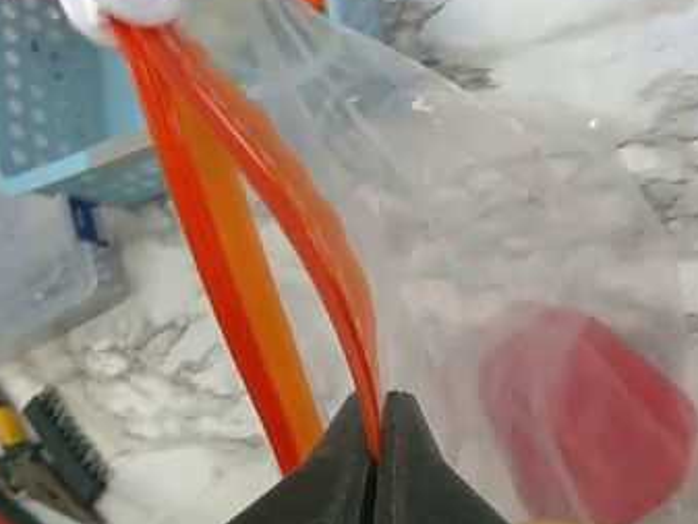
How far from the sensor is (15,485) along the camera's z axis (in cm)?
49.4

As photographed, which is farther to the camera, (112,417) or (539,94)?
(112,417)

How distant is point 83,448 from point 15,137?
0.181 m

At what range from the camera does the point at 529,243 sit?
1.266 feet

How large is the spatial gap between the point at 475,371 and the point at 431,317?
0.033 metres

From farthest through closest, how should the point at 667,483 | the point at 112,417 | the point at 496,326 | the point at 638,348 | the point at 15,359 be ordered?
the point at 15,359, the point at 112,417, the point at 496,326, the point at 638,348, the point at 667,483

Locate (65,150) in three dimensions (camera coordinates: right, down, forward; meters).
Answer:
(-0.163, -0.064, 0.488)

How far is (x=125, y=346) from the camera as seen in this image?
0.490 metres

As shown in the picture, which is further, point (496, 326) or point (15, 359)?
point (15, 359)

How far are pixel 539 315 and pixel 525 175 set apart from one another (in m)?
0.070

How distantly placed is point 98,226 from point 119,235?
0.027 metres

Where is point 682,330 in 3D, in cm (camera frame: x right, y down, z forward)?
(14.8, 3.0, 34.8)

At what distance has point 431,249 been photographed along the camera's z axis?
1.292 feet

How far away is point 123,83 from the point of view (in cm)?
52.7

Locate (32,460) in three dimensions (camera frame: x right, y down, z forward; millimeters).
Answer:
(-187, 118, 491)

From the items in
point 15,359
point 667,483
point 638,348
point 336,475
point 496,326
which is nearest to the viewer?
point 336,475

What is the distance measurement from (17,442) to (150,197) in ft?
0.549

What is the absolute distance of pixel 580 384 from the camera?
1.178 feet

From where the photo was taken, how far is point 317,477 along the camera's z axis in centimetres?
10.2

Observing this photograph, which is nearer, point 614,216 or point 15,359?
point 614,216

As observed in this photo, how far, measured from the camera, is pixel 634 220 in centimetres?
36.6

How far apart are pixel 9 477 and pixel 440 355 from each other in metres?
0.283

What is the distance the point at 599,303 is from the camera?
36.7cm
